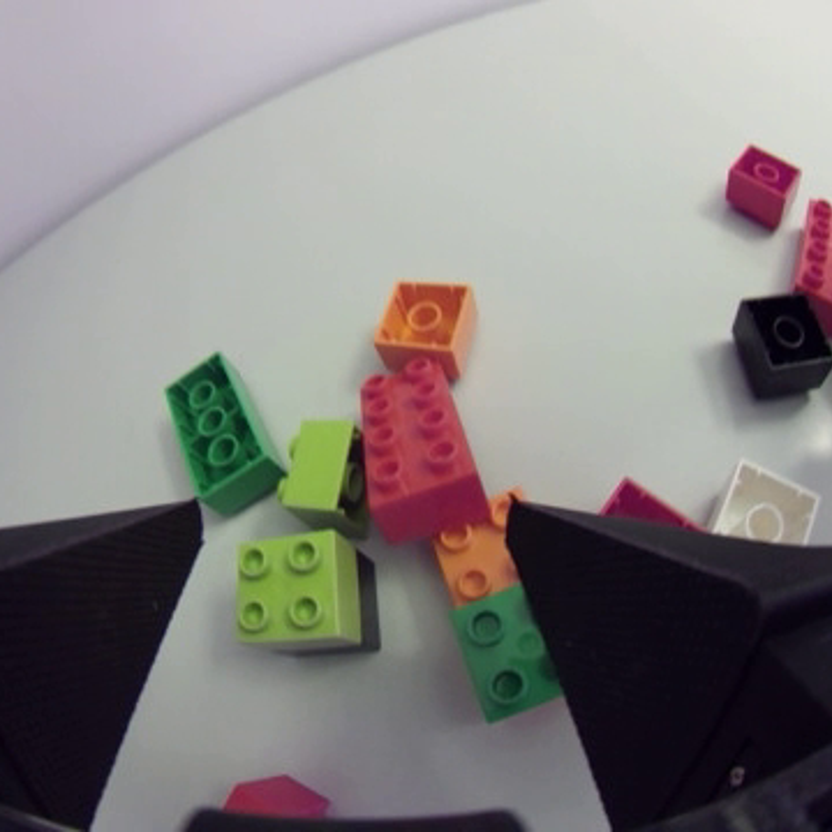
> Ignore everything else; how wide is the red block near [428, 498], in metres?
0.030
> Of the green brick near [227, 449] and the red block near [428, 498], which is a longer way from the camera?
green brick
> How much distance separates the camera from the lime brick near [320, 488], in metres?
0.162
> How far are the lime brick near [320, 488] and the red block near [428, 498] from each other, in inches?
1.5
